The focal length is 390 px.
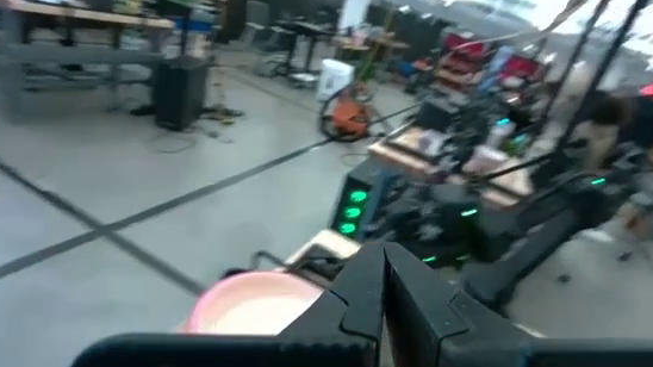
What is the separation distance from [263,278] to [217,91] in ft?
14.656

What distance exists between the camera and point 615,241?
3.670 m

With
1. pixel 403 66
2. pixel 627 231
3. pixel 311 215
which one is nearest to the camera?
pixel 311 215

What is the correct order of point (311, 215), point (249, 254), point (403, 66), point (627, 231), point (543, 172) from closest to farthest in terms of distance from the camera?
1. point (543, 172)
2. point (249, 254)
3. point (311, 215)
4. point (627, 231)
5. point (403, 66)

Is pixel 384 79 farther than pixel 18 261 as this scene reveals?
Yes

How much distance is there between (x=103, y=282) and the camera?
1812mm

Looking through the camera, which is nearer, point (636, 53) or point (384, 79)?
point (636, 53)

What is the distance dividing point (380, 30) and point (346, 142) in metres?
1.724

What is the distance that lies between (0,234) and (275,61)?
4.595m

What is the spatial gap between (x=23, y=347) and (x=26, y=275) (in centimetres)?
40.4

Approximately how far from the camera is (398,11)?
4.927 metres

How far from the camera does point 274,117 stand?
459.2 centimetres

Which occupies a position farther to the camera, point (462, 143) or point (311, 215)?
point (311, 215)

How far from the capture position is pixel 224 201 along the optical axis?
2714mm

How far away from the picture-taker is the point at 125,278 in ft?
6.131

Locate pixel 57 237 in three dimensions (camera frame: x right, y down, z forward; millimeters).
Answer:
(-1346, 273, 2000)

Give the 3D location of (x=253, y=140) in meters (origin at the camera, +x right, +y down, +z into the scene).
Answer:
(-0.705, -0.420, 3.808)

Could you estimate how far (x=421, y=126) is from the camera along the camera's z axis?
2276 mm

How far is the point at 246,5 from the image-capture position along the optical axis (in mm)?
5684

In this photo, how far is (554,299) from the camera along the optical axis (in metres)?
2.530

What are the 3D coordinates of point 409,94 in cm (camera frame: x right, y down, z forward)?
(113.2, -120.8, 522.3)

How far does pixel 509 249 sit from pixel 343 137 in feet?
12.794

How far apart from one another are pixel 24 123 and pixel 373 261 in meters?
3.646
